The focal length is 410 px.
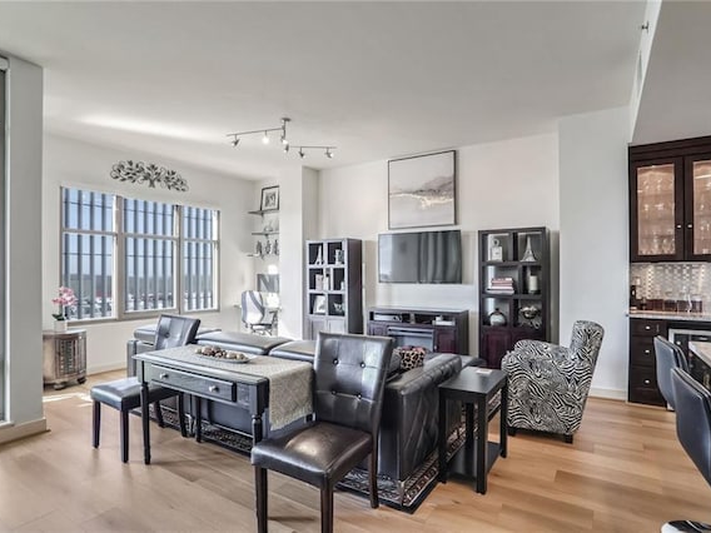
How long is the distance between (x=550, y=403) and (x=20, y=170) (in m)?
4.59

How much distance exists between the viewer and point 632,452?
2968 millimetres

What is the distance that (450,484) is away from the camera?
2557mm

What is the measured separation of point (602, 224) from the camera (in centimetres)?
426

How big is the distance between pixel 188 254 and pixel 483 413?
5.76m

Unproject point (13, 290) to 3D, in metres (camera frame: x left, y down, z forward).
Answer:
(2.69, 0.19, 3.27)

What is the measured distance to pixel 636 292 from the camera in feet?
13.9

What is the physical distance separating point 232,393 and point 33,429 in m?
2.26

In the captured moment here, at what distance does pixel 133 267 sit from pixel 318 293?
2748 mm

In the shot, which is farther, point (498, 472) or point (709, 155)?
point (709, 155)

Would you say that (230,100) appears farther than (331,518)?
Yes

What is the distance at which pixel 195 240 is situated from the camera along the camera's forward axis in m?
6.95

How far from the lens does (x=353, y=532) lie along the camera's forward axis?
6.88 feet

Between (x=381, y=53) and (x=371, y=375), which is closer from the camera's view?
(x=371, y=375)

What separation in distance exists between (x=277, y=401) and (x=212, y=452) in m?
1.19

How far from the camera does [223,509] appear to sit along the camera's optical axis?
2308 mm

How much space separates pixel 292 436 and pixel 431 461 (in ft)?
3.79

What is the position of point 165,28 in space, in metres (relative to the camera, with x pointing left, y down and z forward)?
(1.30, -1.64, 2.84)

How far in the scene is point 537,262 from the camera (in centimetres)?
471

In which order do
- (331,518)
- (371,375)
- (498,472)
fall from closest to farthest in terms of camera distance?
(331,518) < (371,375) < (498,472)

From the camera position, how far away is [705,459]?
140 cm

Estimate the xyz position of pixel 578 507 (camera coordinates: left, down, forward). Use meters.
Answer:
(-1.26, 1.36, 2.29)

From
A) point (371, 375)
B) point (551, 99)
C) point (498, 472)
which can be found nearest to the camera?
point (371, 375)
